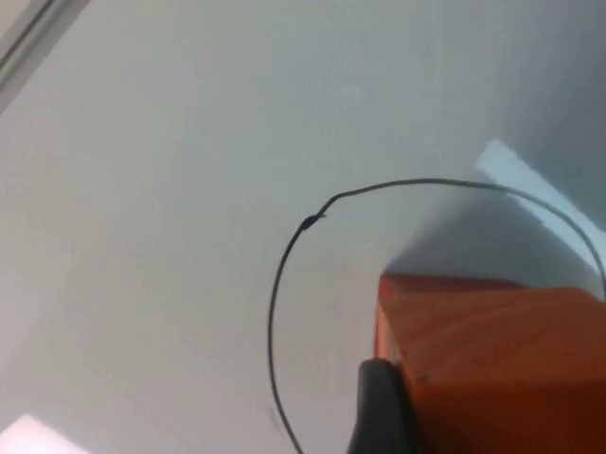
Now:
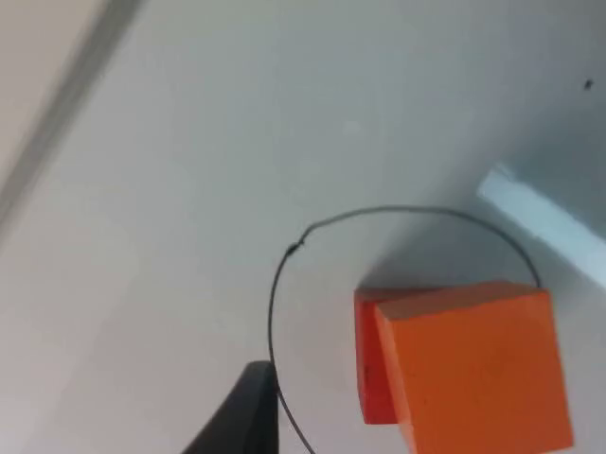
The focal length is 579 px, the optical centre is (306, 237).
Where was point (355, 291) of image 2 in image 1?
[381, 277]
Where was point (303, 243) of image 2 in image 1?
[323, 215]
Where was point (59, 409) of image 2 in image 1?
[13, 390]
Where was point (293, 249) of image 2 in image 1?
[310, 221]
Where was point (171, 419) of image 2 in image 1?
[149, 411]
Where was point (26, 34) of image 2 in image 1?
out of view
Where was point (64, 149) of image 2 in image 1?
[30, 73]
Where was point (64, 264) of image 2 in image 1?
[25, 218]
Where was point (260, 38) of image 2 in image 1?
out of view
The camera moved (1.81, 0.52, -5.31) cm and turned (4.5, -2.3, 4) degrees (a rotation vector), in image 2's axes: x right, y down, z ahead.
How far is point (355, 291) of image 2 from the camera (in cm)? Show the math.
In image 1: (381, 277)
Lens distortion: small
Corrected for the turn = (381, 277) rotated by (-4.5, 2.3, -4) degrees = (410, 317)
Shift in x = 410 - 355 = 55 px
Pixels from centre = 410 - 306 = 104 px
Depth = (focal length × move right - pixels from centre × move ahead) / shift = (579 × 1.81 - 104 × (-5.31)) / 55 = (1047.99 - (-552.24)) / 55 = 1600.23 / 55 = 29.1 cm
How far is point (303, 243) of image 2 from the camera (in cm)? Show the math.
In image 1: (323, 215)
Lens distortion: small
Corrected for the turn = (323, 215) rotated by (-4.5, 2.3, -4) degrees = (346, 259)
Shift in x = 346 - 303 = 43 px
Pixels from centre = 346 - 306 = 40 px
Depth = (focal length × move right - pixels from centre × move ahead) / shift = (579 × 1.81 - 40 × (-5.31)) / 43 = (1047.99 - (-212.4)) / 43 = 1260.39 / 43 = 29.3 cm
